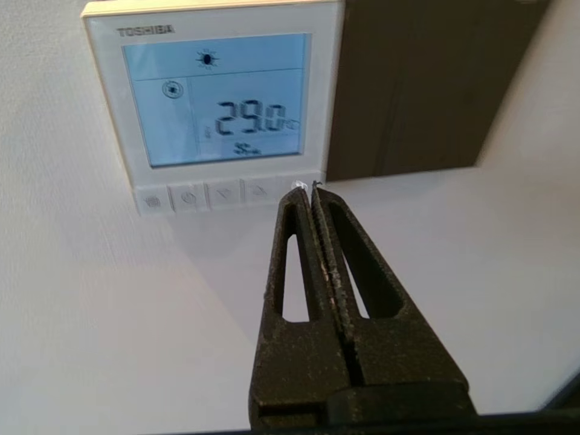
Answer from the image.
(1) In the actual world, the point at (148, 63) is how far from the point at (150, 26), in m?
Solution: 0.013
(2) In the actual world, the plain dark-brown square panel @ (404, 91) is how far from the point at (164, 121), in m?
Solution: 0.105
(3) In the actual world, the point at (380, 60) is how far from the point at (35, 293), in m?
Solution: 0.226
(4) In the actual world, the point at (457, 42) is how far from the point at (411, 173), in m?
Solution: 0.067
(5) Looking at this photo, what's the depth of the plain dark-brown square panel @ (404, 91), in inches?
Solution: 7.0
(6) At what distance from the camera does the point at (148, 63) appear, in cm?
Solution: 13.9
